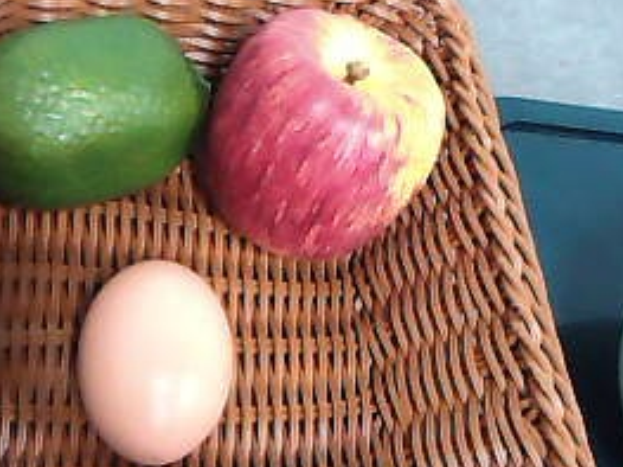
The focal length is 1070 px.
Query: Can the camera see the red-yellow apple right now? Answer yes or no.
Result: Yes.
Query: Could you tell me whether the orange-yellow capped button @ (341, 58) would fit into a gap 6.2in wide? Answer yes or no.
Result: Not in the image.
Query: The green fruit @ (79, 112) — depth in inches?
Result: 11.9
